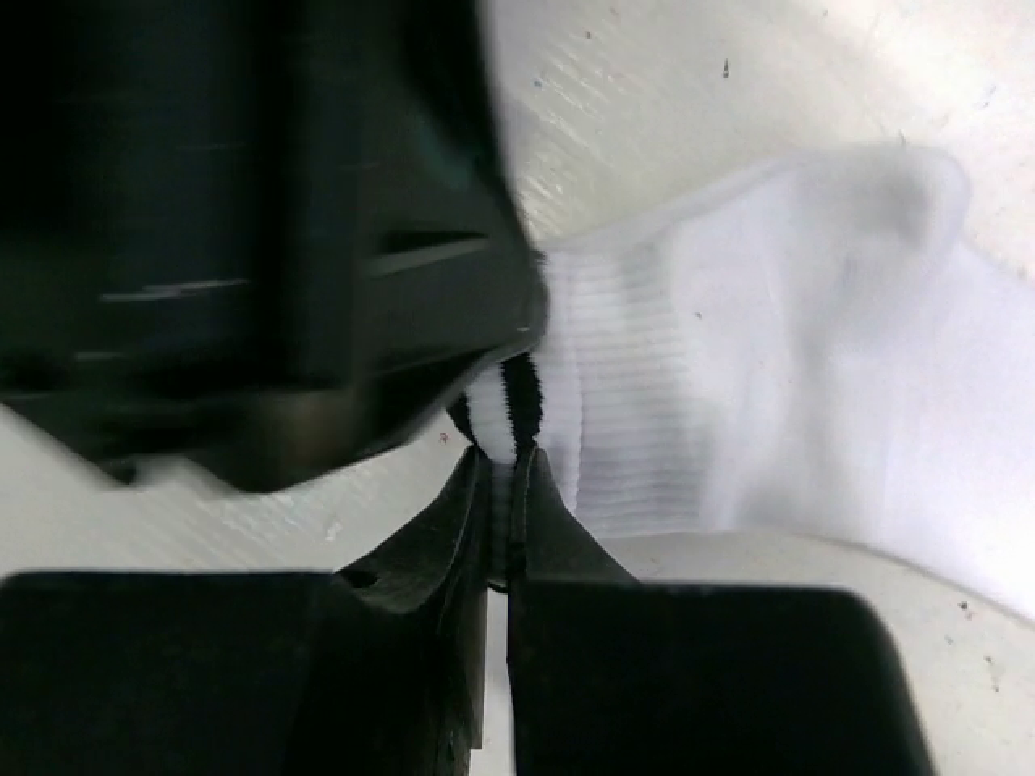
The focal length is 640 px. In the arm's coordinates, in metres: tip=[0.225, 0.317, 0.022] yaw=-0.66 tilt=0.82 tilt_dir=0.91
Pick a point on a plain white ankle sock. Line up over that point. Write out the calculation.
Plain white ankle sock: pixel (781, 351)
Spot straight below the gripper: (509, 457)
Gap right in the image ≈ 0.068 m
Gap up in the image ≈ 0.026 m
Image right, in the arm's axes = (cos(yaw), sin(yaw)) = (cos(-0.66), sin(-0.66)) = (0.790, -0.613)
Image up, in the arm's axes = (-sin(yaw), cos(yaw)) = (0.613, 0.790)
Move = gap right × image right + gap up × image up = 0.068 × (0.790, -0.613) + 0.026 × (0.613, 0.790) = (0.070, -0.021) m
Target = tip + move = (0.225, 0.317) + (0.070, -0.021) = (0.295, 0.296) m
Length of the move = √(0.070² + (-0.021)²) = 0.073 m
Lined up before moving (within 0.02 m)? 0.073 ≥ 0.02, so no
